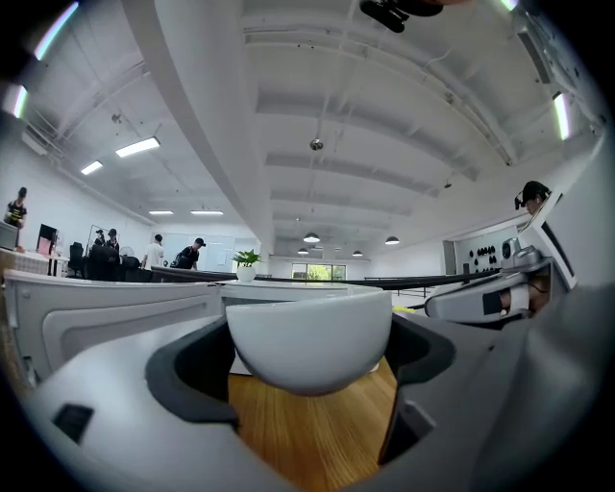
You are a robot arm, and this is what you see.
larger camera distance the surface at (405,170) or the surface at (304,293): the surface at (405,170)
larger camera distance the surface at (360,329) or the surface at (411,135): the surface at (411,135)
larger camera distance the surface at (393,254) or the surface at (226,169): the surface at (393,254)
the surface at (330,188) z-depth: 4.03m
